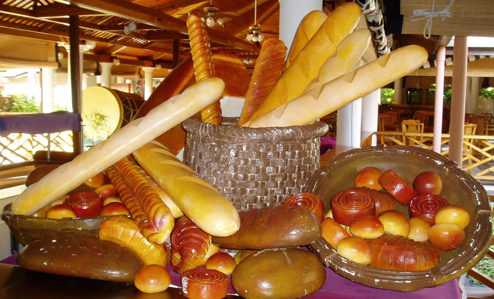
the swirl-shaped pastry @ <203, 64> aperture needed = 0.05 metres.
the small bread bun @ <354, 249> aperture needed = 0.08 metres.
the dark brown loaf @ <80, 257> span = 0.29 metres.
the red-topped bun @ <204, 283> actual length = 0.10 metres.
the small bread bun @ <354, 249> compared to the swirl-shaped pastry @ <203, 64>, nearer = The small bread bun.
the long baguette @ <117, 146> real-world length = 0.58 metres.
